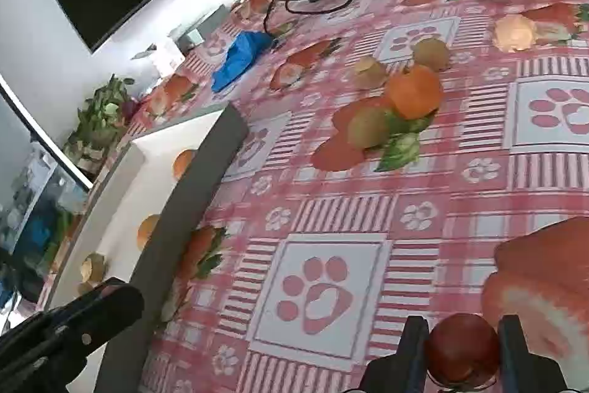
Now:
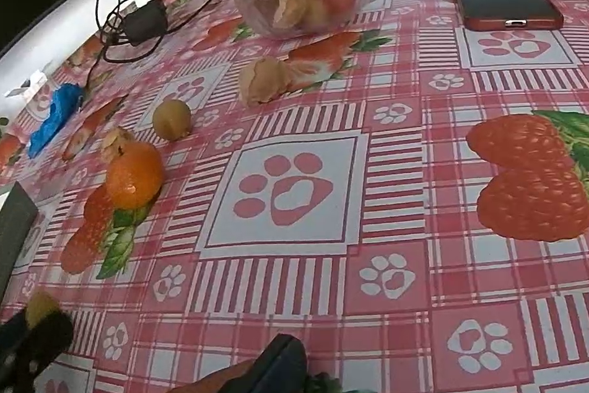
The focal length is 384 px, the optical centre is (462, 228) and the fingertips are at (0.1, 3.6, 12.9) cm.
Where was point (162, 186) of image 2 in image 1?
[440, 104]
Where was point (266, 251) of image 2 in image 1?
[572, 149]
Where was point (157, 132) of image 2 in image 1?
[422, 63]
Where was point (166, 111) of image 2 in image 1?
[429, 47]
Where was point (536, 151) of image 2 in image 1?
out of view
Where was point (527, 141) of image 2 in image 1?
out of view
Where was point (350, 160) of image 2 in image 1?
out of view
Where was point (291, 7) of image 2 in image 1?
out of view
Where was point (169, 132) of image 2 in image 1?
[434, 64]
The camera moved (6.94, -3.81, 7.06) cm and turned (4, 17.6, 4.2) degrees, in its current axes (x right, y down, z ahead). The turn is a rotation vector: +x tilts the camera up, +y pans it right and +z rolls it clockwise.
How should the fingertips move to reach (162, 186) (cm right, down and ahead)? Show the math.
Same point in image 1: (440, 104)
Lens distortion: too large to triangulate
Depth by eye ≈ 16.2 cm
Right of the camera ≈ -16.5 cm
Down from the camera ≈ -2.3 cm
From the fingertips = (right, down, depth) - fingertips = (-16.5, -2.3, 16.2) - (0.1, 3.6, 12.9) = (-16.6, -5.9, 3.3) cm
If I closed now, would that point be between the fingertips? no
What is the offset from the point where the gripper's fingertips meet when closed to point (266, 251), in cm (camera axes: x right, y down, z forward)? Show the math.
Same point in image 1: (572, 149)
Lens distortion: too large to triangulate
Depth by eye ≈ 13.5 cm
Right of the camera ≈ -7.6 cm
Down from the camera ≈ 0.9 cm
From the fingertips = (right, down, depth) - fingertips = (-7.6, 0.9, 13.5) - (0.1, 3.6, 12.9) = (-7.7, -2.7, 0.6) cm
If I closed now, would that point be between the fingertips? no
